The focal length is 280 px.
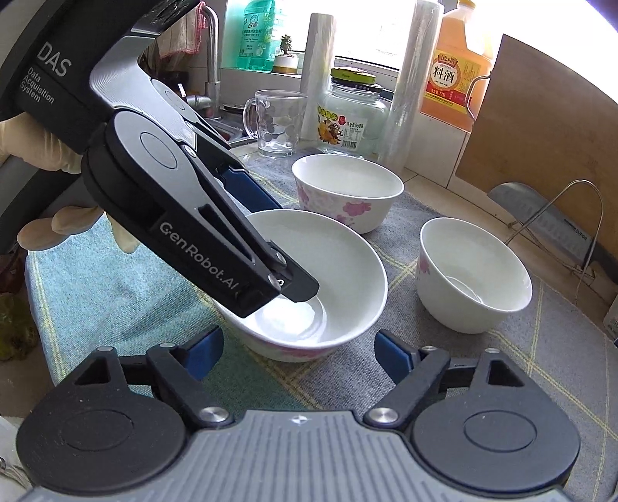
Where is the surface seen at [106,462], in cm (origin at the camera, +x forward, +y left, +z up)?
(3.3, 3.4, -3.5)

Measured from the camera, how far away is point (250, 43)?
577 mm

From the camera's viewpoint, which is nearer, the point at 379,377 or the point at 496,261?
the point at 379,377

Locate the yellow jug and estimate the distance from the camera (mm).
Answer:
(456, 66), 322 mm

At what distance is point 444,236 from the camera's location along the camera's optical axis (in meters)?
0.234

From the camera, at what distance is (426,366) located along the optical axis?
0.082m

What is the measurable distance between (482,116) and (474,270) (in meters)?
0.228

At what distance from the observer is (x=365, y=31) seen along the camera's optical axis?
498 millimetres

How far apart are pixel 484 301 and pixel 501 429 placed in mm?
219

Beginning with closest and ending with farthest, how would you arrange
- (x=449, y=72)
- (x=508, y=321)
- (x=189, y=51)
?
(x=508, y=321) < (x=449, y=72) < (x=189, y=51)

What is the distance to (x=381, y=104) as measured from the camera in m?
0.393

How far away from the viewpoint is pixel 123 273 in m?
0.206

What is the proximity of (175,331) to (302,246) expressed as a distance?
103 mm

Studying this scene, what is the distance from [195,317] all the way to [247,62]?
0.718 metres

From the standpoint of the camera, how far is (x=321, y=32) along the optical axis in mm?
366

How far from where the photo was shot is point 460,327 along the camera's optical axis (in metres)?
0.188

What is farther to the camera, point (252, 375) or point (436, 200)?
point (436, 200)

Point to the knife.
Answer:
[556, 220]

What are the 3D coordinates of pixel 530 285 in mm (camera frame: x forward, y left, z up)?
(178, -188, -18)
